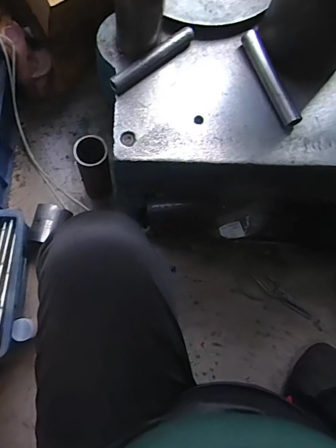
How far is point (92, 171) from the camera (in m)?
0.803
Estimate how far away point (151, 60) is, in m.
0.488
